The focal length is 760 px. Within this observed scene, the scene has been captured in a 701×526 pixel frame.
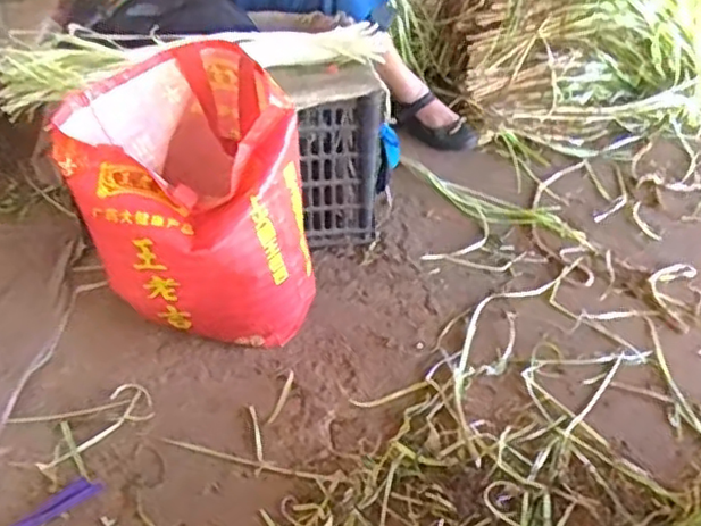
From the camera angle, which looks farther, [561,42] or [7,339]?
[561,42]

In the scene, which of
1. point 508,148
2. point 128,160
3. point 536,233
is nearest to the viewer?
point 128,160

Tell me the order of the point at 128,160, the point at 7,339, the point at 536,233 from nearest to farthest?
the point at 128,160 → the point at 7,339 → the point at 536,233

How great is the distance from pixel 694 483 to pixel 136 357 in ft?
2.596

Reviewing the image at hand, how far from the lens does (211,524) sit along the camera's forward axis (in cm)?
92.1

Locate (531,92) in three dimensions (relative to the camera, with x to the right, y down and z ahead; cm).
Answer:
(41.2, -38.8, 174.5)

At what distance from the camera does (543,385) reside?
1129 millimetres

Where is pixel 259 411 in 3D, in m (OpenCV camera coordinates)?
(-0.128, 0.209, 1.069)

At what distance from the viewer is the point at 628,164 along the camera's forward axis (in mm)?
1665

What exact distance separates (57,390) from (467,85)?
108.6 cm

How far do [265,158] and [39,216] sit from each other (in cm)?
58.5

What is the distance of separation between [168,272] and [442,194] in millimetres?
671

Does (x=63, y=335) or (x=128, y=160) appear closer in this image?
(x=128, y=160)

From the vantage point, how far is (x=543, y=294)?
129.9 centimetres

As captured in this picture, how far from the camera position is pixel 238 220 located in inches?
39.51

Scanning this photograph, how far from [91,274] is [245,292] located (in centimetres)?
35.4

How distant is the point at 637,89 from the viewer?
1.786 m

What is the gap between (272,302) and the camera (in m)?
1.118

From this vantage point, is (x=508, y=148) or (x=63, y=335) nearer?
(x=63, y=335)

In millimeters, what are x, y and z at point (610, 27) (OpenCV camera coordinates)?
(584, -528, 1722)

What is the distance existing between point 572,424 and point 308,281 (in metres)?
0.438

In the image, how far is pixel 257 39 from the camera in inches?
49.40

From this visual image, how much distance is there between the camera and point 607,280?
132.7 cm
